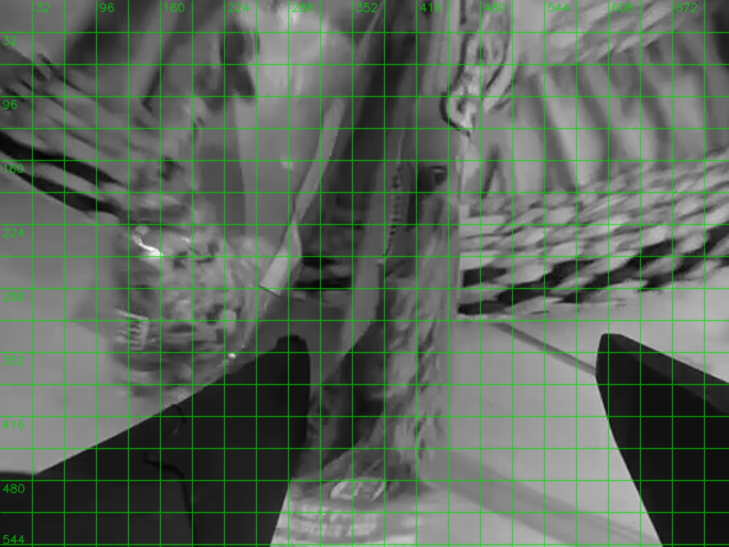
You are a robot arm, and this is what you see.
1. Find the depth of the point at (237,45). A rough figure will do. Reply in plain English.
Maybe 101 mm.
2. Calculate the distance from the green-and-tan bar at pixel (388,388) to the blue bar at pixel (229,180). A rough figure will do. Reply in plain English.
The distance is about 51 mm.
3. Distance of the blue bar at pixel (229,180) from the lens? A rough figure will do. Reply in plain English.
Roughly 107 mm.
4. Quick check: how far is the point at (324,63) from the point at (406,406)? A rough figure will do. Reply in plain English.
roughly 67 mm
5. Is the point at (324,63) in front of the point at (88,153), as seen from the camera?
Yes.
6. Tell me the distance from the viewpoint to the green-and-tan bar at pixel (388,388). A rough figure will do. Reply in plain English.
Around 96 mm.
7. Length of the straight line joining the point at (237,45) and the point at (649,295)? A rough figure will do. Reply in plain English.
Straight line: 112 mm.
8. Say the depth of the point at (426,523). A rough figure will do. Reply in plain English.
It's about 133 mm away.
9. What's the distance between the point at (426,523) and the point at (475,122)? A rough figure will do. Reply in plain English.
Roughly 99 mm.
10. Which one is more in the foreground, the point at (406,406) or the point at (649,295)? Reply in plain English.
Should be the point at (406,406).
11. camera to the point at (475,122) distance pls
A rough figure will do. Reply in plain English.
Roughly 103 mm.
